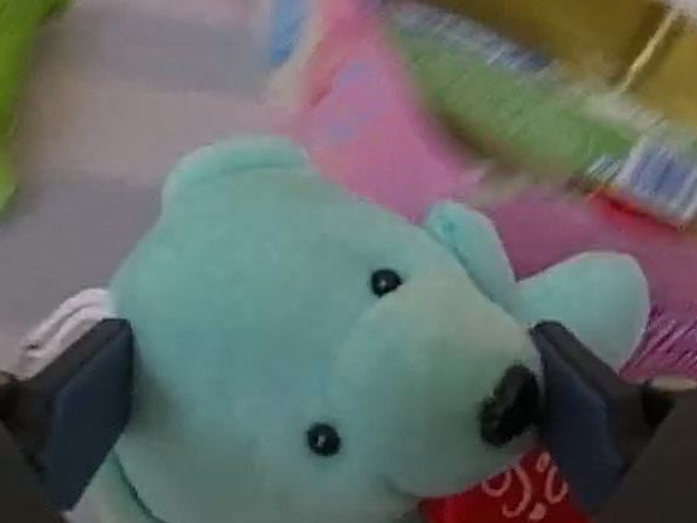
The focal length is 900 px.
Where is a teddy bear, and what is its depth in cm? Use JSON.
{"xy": [338, 364], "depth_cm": 12.1}
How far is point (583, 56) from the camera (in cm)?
60.6
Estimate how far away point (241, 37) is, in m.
0.415
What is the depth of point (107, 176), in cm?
28.8
